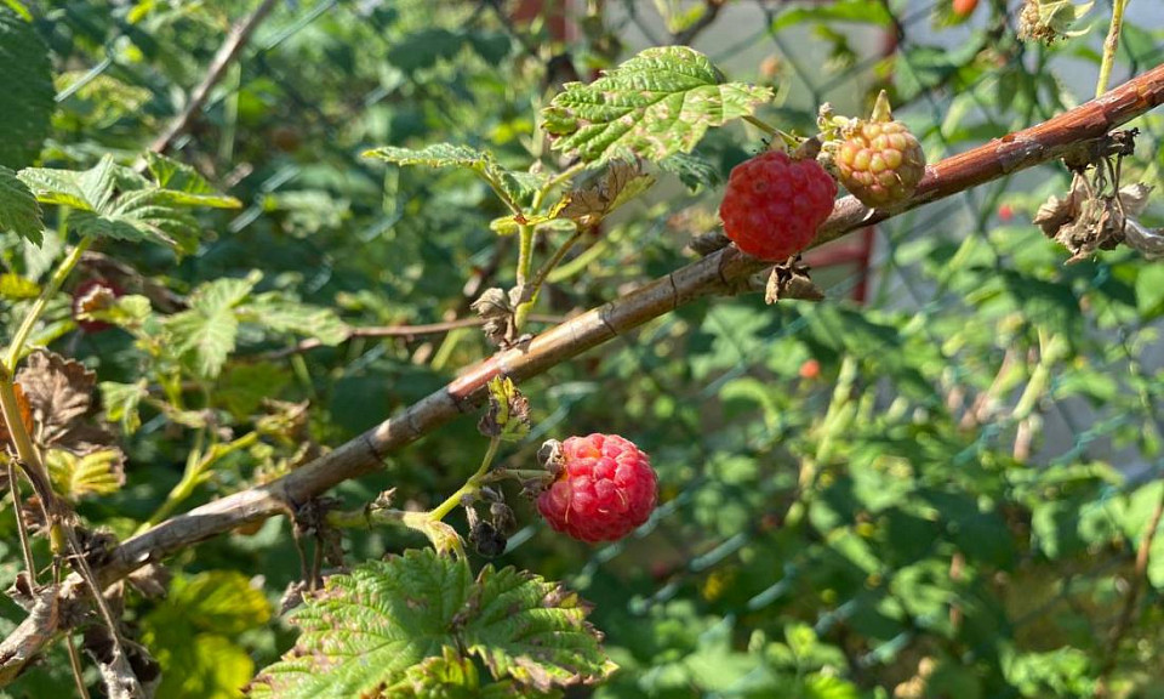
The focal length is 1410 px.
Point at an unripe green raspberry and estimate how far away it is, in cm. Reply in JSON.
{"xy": [879, 159], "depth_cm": 21.1}
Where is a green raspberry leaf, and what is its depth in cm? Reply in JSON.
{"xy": [649, 107], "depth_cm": 21.7}
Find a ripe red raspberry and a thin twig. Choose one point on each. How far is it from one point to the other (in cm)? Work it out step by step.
Ripe red raspberry: pixel (598, 488), depth ~ 22.6 cm
Thin twig: pixel (398, 334), depth ~ 36.8 cm
Difference across the image ~ 5.7 cm
Depth difference = 36.8 - 22.6 = 14.2 cm
Straight-line distance = sqrt(difference across the image**2 + depth difference**2) = sqrt(5.7**2 + 14.2**2) = 15.3 cm
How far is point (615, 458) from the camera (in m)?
0.231
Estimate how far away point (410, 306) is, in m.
0.457
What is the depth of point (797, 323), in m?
0.455
